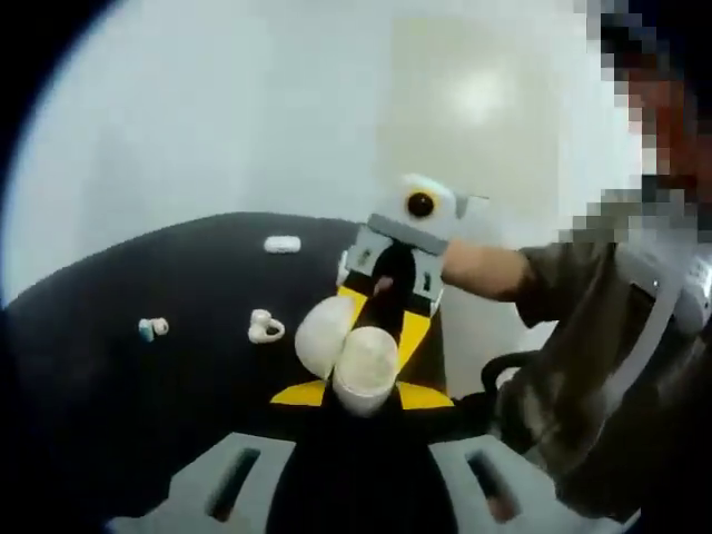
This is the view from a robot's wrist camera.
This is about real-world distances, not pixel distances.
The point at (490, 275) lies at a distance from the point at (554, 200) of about 592 millimetres.
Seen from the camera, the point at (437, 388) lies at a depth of 141 millimetres.
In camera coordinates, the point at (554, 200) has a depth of 573 millimetres.
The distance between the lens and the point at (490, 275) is 305 millimetres.
